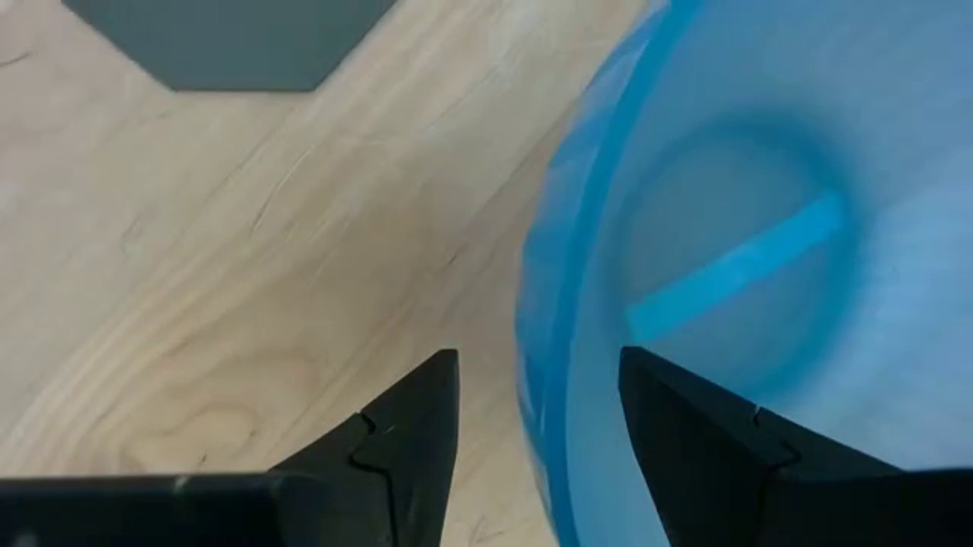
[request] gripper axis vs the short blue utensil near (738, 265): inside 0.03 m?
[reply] No
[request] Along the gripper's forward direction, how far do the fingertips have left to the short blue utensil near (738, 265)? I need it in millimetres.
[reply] Something like 43 mm.
